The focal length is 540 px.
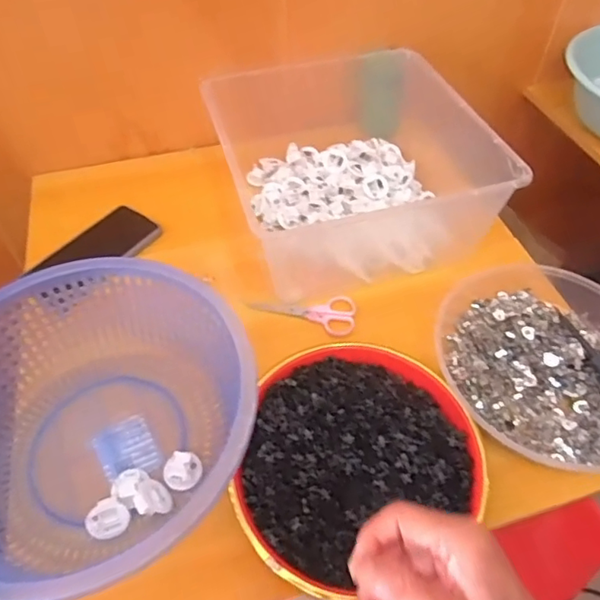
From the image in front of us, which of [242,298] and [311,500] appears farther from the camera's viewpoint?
[242,298]

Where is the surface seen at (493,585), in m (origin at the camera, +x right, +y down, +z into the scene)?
(0.098, 0.143, 0.287)

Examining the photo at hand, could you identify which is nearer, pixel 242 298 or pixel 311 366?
pixel 311 366

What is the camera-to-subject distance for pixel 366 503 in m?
0.47

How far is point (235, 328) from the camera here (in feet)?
1.54

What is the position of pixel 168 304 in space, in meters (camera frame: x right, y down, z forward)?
(-0.127, 0.002, 0.523)

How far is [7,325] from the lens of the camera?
0.51 meters

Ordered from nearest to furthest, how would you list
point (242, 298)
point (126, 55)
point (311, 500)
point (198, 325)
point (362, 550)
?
point (362, 550), point (311, 500), point (198, 325), point (242, 298), point (126, 55)

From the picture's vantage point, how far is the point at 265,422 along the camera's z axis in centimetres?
50.6

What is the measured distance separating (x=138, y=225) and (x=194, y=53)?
24.2 centimetres

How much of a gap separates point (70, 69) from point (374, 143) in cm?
42.8

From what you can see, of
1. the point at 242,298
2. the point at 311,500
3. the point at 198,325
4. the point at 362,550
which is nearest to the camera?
the point at 362,550

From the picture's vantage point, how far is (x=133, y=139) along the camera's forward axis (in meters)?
0.77

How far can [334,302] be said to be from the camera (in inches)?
24.03

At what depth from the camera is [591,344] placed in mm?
580

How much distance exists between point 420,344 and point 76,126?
1.840 ft

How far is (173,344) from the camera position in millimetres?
538

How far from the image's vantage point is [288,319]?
605mm

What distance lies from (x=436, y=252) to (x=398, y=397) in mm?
196

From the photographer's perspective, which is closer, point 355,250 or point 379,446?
point 379,446

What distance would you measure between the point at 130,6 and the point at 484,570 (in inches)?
27.32

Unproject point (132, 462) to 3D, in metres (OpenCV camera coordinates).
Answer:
(-0.152, 0.146, 0.509)

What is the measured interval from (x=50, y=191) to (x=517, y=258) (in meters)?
0.60
